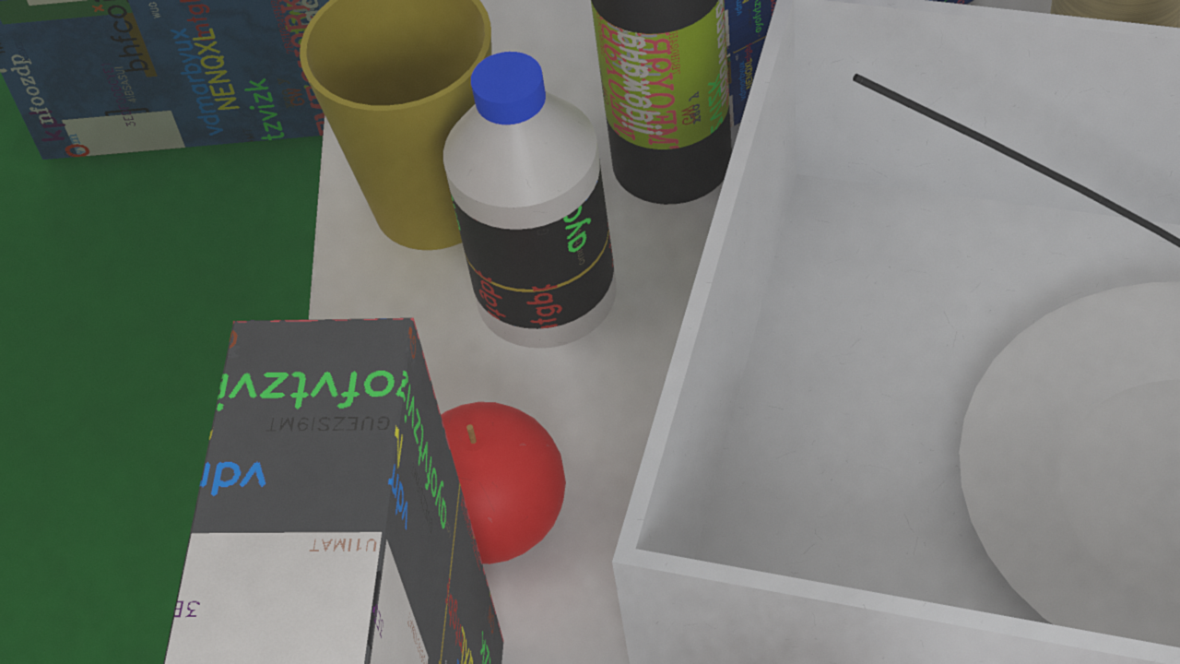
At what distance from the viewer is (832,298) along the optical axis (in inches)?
34.80

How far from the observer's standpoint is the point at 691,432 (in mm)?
754

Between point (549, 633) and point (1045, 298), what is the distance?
0.277 meters

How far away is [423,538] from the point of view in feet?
2.064

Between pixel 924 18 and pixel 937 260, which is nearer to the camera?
pixel 924 18

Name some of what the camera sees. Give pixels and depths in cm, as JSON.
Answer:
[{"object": "bottle", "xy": [530, 207], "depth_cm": 80.8}]

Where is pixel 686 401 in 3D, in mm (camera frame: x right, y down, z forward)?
(37, 27, 732)

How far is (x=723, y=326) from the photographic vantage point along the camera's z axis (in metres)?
0.789

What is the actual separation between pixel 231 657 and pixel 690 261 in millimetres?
411

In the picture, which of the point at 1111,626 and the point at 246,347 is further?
the point at 1111,626

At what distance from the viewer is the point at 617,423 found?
857 millimetres

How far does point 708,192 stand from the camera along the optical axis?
93.3 cm

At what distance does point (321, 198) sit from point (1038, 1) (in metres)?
0.385

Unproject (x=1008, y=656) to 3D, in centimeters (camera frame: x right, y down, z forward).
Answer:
(14.4, 11.1, 65.5)

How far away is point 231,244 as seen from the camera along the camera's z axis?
6.900ft

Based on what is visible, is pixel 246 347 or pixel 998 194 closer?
pixel 246 347

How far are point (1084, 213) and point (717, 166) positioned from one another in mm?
175

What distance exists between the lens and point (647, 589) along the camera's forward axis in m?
0.685
